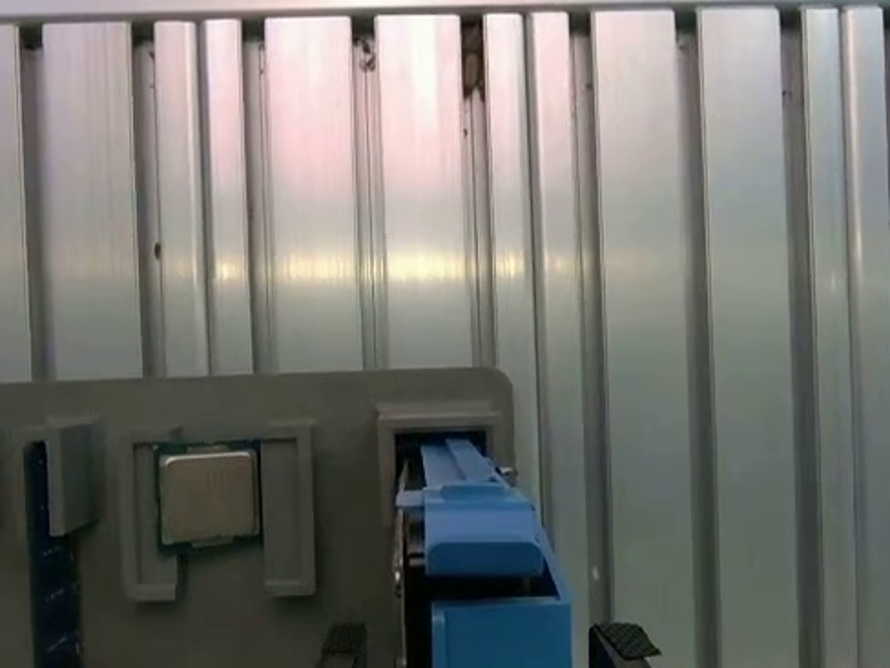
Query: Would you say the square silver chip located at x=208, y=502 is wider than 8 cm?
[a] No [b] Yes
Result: a
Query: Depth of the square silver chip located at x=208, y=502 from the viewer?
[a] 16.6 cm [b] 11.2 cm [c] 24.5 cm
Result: c
